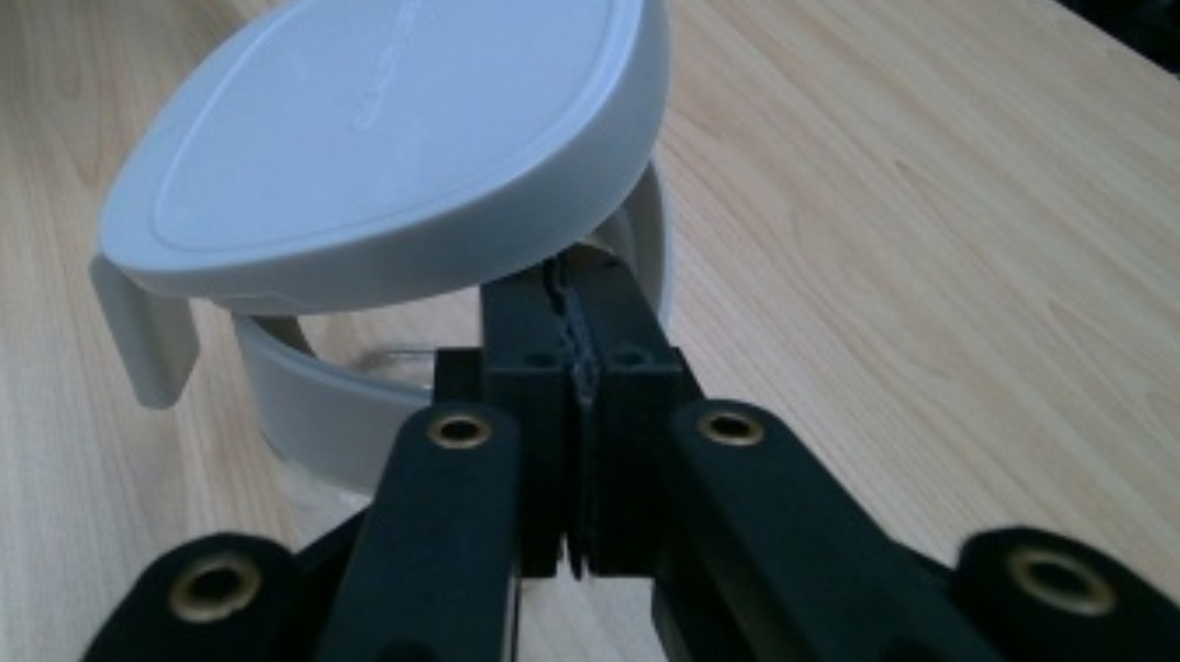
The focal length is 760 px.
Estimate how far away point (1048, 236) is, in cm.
29.3
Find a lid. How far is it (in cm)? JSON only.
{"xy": [404, 138], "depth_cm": 9.4}
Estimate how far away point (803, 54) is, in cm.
35.4
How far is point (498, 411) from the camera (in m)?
0.07
